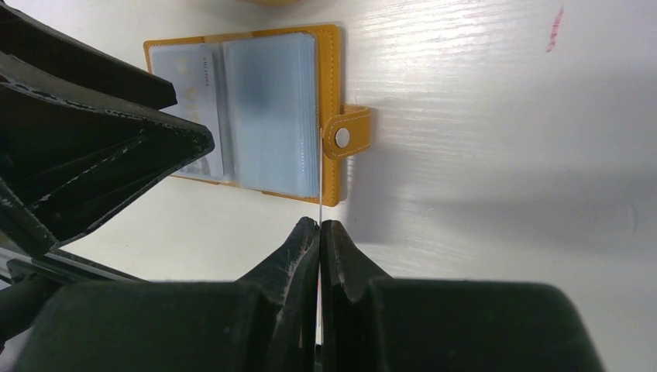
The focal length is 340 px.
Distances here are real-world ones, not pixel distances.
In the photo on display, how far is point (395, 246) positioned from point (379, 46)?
4.55 inches

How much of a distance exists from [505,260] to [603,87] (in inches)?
3.63

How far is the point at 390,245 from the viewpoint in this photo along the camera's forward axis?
206 mm

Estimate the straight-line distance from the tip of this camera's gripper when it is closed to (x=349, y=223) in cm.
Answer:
6.8

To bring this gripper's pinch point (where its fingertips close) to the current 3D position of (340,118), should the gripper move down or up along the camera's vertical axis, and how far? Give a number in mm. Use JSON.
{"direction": "up", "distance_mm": 51}

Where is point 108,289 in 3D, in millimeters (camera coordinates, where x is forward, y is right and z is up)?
(34, -22, -11)

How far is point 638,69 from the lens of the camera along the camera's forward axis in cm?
13.3

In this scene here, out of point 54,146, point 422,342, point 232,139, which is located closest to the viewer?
point 422,342

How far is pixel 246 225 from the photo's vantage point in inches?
10.12

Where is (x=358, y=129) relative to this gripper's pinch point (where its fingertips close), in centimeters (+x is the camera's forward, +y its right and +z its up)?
(2.9, 2.0, 4.8)

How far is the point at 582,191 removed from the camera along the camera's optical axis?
0.501ft

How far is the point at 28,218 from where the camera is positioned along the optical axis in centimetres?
12.1

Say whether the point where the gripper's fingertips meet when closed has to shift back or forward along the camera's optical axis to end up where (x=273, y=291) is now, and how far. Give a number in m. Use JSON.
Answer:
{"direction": "back", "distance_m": 0.079}

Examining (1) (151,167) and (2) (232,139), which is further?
(2) (232,139)

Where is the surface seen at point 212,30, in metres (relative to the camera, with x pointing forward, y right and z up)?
(0.220, -0.075, 0.102)

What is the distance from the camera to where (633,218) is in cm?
14.7

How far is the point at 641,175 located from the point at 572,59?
0.189ft

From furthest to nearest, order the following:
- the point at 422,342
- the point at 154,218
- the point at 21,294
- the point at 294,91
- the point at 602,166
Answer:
the point at 21,294
the point at 154,218
the point at 294,91
the point at 602,166
the point at 422,342

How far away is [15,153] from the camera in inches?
4.65

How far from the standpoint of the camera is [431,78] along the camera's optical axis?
0.17 meters

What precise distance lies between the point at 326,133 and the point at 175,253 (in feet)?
0.73

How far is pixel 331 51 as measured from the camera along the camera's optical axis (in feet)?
0.59

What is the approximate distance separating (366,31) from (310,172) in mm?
84

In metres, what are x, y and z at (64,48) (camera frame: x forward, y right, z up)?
(0.159, -0.126, 0.065)

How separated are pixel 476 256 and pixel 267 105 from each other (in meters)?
0.15

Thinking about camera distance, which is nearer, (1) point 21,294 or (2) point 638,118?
(2) point 638,118
